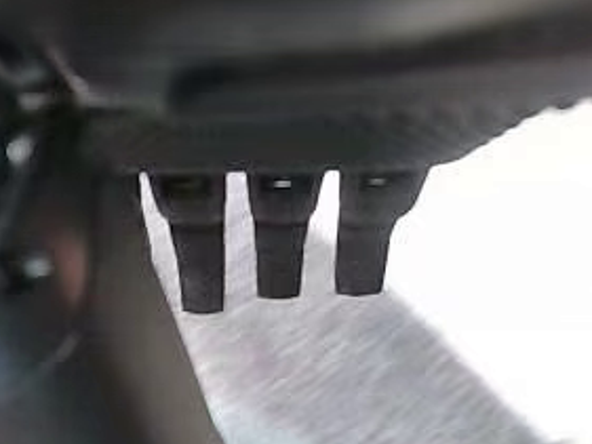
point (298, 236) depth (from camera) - 12.5 centimetres
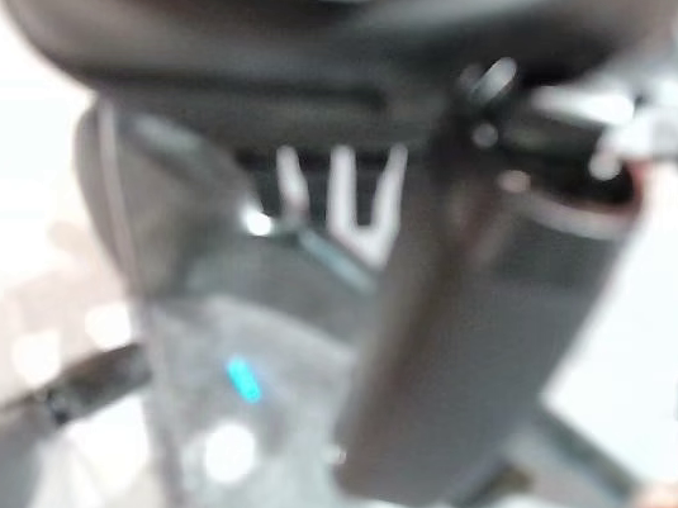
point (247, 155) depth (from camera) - 12.5 centimetres
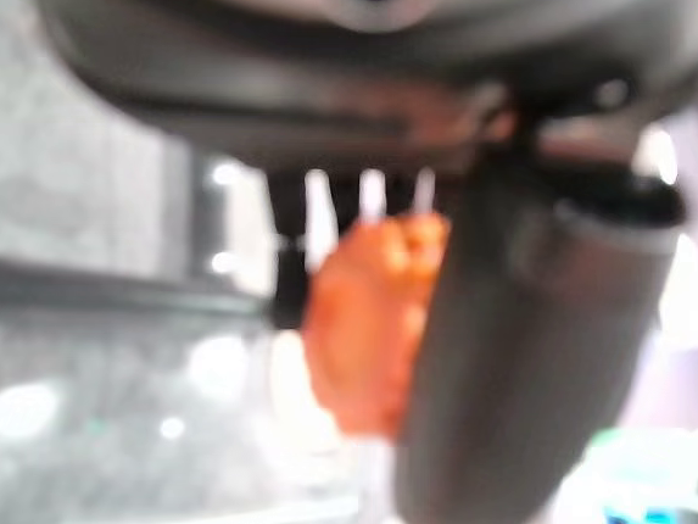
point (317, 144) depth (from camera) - 6.3 centimetres
